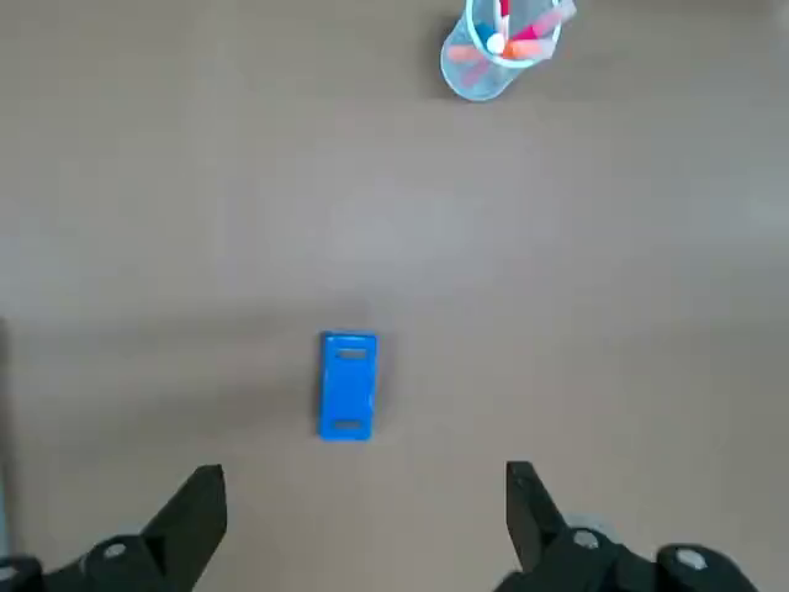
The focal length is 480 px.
Question: How wide is the eraser at (348, 384) from the gripper's point of view? Answer in mm. A rough figure will do.
Answer: 57 millimeters

Question: The eraser at (348, 384), length end to end? Answer in mm. A rough figure will do.
Answer: 110 millimeters

Question: Could you estimate how far the eraser at (348, 384) is from the camera? Answer in mm. A rough figure will do.
Answer: 474 millimeters

